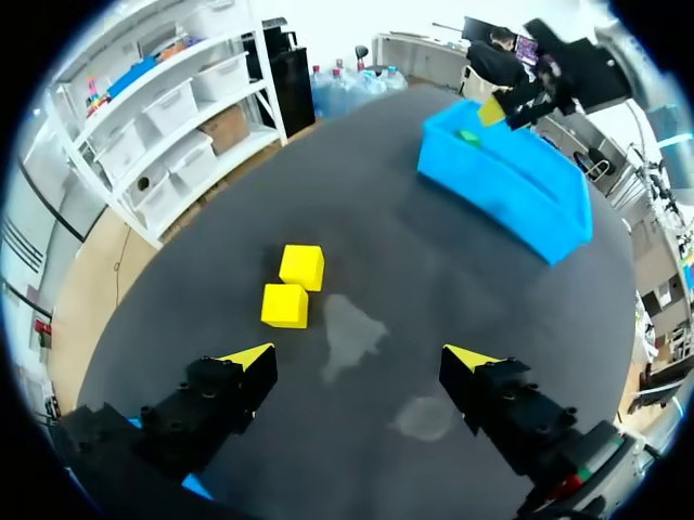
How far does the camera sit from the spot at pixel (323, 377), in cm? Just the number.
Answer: 17.0
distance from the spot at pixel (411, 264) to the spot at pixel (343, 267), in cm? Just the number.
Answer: 6.5
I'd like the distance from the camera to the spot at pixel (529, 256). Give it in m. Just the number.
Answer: 0.219
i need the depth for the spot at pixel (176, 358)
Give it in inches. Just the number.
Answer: 6.6
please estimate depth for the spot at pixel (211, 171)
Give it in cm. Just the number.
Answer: 111.3
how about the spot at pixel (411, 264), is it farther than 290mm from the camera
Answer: no
